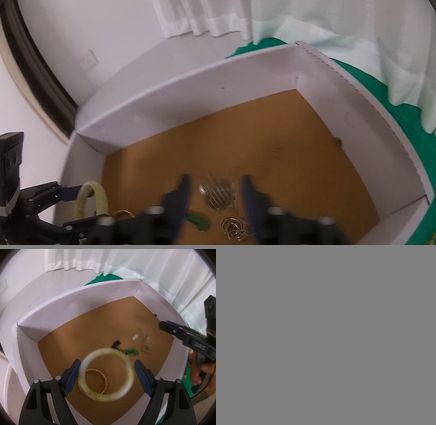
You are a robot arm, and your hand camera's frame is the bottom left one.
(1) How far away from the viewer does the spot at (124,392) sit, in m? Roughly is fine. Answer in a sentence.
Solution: The range from the camera to the spot at (124,392) is 0.09 m.
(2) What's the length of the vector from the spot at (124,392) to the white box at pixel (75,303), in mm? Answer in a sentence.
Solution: The direct distance between the spot at (124,392) and the white box at pixel (75,303) works out to 222 mm.
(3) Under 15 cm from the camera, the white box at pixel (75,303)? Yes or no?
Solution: no
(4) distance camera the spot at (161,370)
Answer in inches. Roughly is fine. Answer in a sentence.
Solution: The distance from the camera to the spot at (161,370) is 8 in.
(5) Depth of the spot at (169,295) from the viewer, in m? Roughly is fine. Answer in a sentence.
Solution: The camera is separated from the spot at (169,295) by 0.37 m.
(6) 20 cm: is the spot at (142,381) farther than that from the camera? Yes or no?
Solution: no
